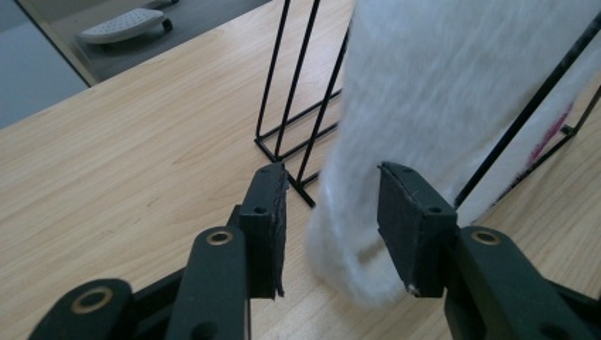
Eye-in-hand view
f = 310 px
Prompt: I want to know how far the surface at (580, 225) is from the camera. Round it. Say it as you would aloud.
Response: nineteen centimetres

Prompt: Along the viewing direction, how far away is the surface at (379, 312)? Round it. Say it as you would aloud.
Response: eighteen centimetres

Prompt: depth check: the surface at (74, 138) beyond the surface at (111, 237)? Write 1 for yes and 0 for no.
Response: 1

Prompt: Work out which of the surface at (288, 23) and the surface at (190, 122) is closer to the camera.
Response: the surface at (190, 122)

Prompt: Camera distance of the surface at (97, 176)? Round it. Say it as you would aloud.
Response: twenty-seven centimetres

